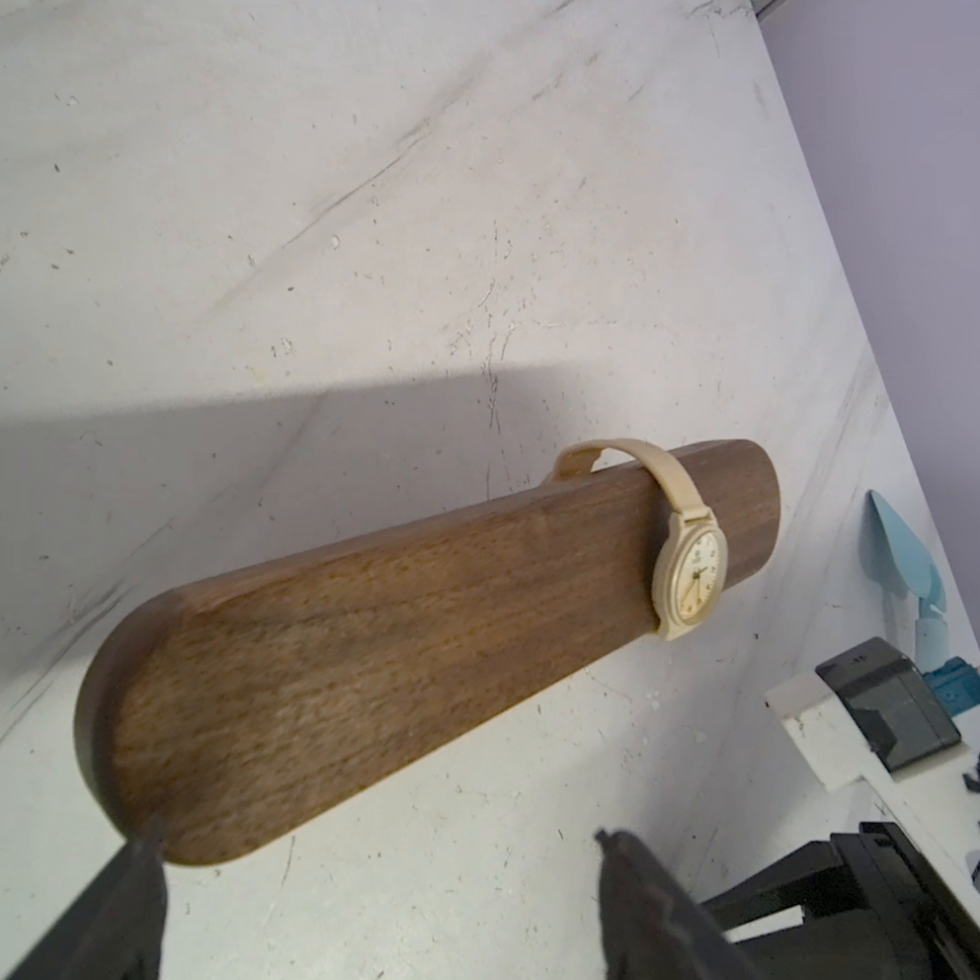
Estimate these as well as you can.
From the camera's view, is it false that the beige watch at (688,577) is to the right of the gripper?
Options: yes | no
no
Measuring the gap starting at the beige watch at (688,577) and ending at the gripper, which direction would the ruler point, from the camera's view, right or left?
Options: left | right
left
